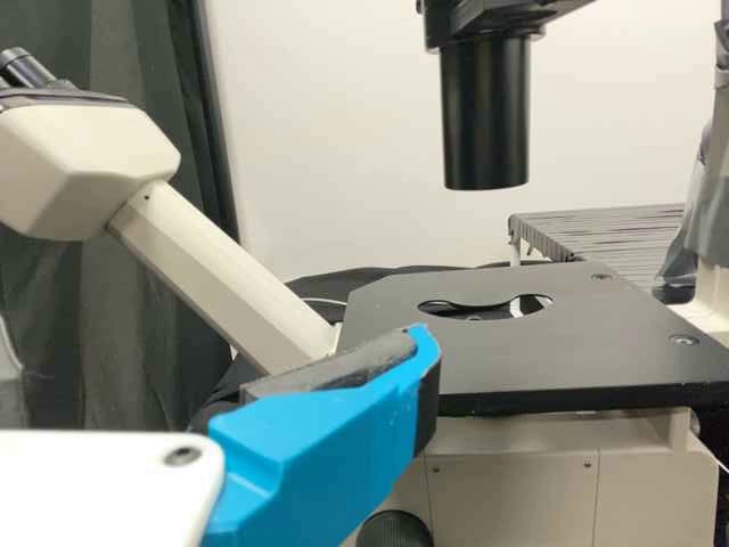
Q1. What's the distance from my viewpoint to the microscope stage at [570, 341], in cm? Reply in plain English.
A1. The microscope stage at [570, 341] is at a depth of 25.5 cm.

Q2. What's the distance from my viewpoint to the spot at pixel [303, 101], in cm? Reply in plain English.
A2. The spot at pixel [303, 101] is at a depth of 110.1 cm.

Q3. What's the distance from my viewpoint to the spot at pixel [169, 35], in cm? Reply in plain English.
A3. The spot at pixel [169, 35] is at a depth of 112.0 cm.

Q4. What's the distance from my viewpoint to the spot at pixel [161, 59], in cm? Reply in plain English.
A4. The spot at pixel [161, 59] is at a depth of 110.4 cm.

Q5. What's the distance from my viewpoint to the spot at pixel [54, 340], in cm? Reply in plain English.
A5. The spot at pixel [54, 340] is at a depth of 89.3 cm.

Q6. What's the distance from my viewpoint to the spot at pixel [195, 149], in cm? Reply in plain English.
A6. The spot at pixel [195, 149] is at a depth of 113.3 cm.

